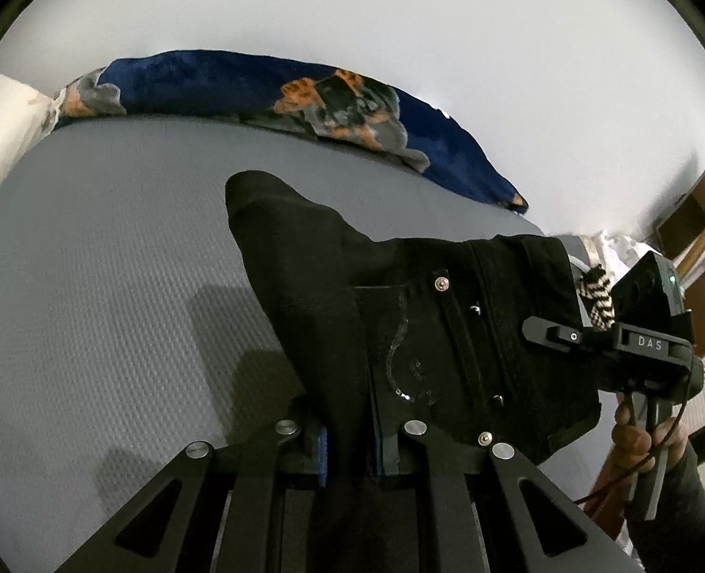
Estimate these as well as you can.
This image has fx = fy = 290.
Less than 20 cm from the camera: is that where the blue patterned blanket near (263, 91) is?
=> No
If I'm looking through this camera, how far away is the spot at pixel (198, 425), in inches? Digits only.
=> 6.3
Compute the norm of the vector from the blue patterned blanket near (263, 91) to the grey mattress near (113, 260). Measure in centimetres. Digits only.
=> 31.3
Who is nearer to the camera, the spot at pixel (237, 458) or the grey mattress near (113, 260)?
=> spot at pixel (237, 458)
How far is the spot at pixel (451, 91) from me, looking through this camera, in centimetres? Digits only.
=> 46.0
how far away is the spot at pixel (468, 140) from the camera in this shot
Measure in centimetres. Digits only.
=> 50.9
